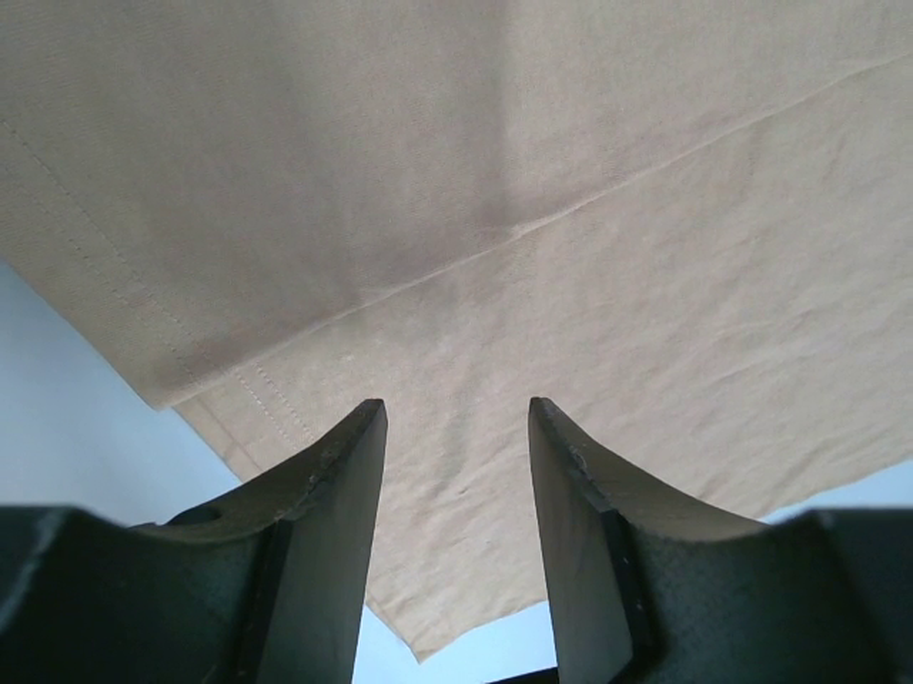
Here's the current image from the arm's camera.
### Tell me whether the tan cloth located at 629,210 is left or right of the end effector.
right

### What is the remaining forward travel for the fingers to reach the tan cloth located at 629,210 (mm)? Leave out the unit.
51

